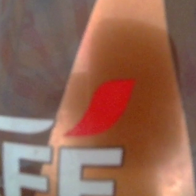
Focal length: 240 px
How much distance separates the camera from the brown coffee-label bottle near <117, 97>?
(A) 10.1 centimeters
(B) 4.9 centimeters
B
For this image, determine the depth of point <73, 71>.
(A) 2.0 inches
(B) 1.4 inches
A
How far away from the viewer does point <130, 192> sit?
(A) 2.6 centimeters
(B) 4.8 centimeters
B
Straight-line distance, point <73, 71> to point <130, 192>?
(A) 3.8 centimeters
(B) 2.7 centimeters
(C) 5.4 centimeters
B
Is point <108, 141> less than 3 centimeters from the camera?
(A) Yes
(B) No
B
